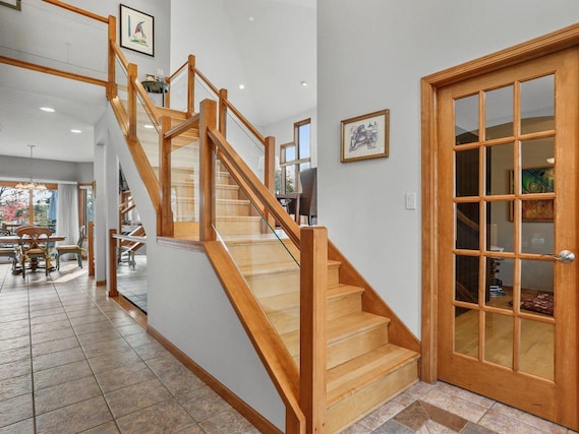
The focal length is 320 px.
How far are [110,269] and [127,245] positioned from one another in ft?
1.60

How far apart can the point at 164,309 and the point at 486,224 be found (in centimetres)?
258

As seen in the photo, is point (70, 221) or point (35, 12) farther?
point (70, 221)

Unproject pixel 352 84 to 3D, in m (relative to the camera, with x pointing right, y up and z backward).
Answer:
(0.51, 1.07, -2.61)

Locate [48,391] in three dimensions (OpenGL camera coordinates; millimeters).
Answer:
(-1578, -1145, -2125)

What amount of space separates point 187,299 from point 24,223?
9.82m

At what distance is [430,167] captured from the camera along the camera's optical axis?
2173 millimetres

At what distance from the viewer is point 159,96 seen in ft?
19.0

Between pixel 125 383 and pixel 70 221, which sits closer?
pixel 125 383

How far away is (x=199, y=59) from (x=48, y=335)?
6.80 meters

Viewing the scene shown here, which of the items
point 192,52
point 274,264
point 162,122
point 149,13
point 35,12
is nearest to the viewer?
point 274,264

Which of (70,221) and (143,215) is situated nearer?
(143,215)

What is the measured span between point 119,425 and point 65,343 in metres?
1.61

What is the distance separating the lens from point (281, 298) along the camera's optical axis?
69.2 inches

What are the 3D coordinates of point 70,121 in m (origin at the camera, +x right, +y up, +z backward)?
(-3.89, 1.70, -5.77)

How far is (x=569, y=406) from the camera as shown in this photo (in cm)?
170

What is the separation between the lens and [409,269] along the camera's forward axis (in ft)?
7.45

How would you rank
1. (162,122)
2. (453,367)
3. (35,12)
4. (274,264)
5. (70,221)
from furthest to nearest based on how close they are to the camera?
(70,221) → (35,12) → (162,122) → (453,367) → (274,264)

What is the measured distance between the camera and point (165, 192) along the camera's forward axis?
283 cm

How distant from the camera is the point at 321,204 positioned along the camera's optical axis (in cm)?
290

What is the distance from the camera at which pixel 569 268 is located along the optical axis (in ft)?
5.67

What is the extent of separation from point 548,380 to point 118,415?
8.01 feet

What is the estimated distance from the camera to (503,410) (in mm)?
1864
